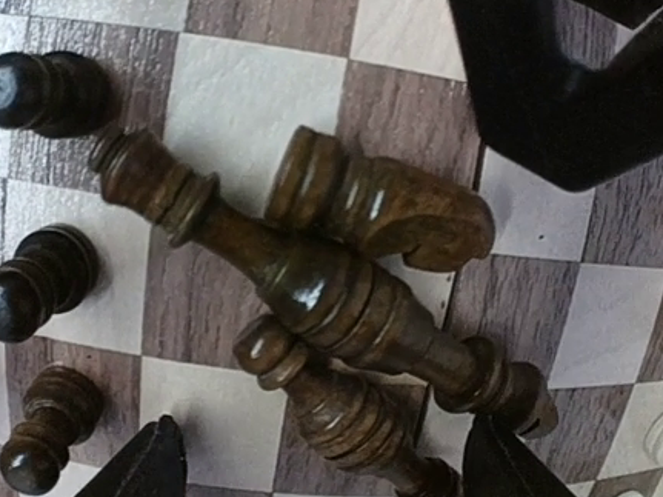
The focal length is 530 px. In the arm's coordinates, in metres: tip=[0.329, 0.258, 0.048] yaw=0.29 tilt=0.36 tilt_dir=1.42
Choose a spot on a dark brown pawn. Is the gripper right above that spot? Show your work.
Dark brown pawn: pixel (62, 400)
Where the gripper would land: (324, 450)
Offset right in the picture: about -0.049 m
Offset up in the picture: about 0.013 m
Picture right, in the arm's axes = (cos(yaw), sin(yaw)) = (cos(0.29), sin(0.29)) = (0.958, 0.286)
Picture up, in the arm's axes = (-sin(yaw), cos(yaw)) = (-0.286, 0.958)
Move = offset right * picture right + offset up * picture up = -0.049 * (0.958, 0.286) + 0.013 * (-0.286, 0.958) = (-0.051, -0.002) m
Target = tip + move = (0.329, 0.258) + (-0.051, -0.002) = (0.278, 0.256) m
Length of the move = sqrt((-0.051)^2 + (-0.002)^2) = 0.051 m
Lined up (within 0.02 m)? 0.051 >= 0.02, so no
